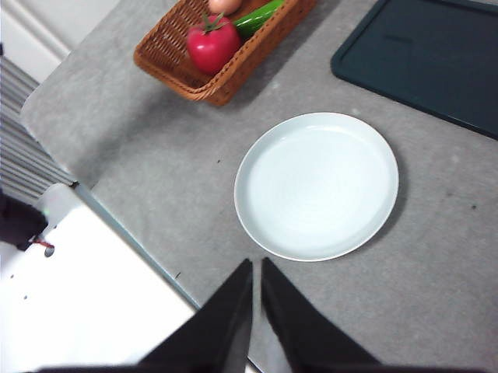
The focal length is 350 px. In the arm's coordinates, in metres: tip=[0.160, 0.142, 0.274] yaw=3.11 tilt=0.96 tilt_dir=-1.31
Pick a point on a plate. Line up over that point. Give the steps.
Plate: at (317, 186)
Spot straight below the gripper: (358, 345)
Error right in the image ~ -0.020 m
Error up in the image ~ 0.167 m
Image right, in the arm's axes = (cos(yaw), sin(yaw)) = (cos(3.11), sin(3.11)) = (-1.000, 0.032)
Image up, in the arm's axes = (-sin(yaw), cos(yaw)) = (-0.032, -1.000)
Move = error right * image right + error up * image up = -0.020 * (-1.000, 0.032) + 0.167 * (-0.032, -1.000) = (0.015, -0.168) m
Goal = tip + move = (0.160, 0.142) + (0.015, -0.168) = (0.175, -0.026) m
Length of the move = sqrt(0.015**2 + (-0.168)**2) = 0.169 m
Lined up to begin with (within 0.02 m)? 0.169 >= 0.02, so no
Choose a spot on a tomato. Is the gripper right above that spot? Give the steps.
Tomato: at (212, 43)
Spot straight below the gripper: (358, 345)
Error right in the image ~ -0.124 m
Error up in the image ~ 0.358 m
Image right, in the arm's axes = (cos(yaw), sin(yaw)) = (cos(3.11), sin(3.11)) = (-1.000, 0.032)
Image up, in the arm's axes = (-sin(yaw), cos(yaw)) = (-0.032, -1.000)
Move = error right * image right + error up * image up = -0.124 * (-1.000, 0.032) + 0.358 * (-0.032, -1.000) = (0.113, -0.362) m
Goal = tip + move = (0.160, 0.142) + (0.113, -0.362) = (0.273, -0.220) m
Length of the move = sqrt(0.113**2 + (-0.362)**2) = 0.379 m
Lined up (within 0.02 m)? 0.379 >= 0.02, so no
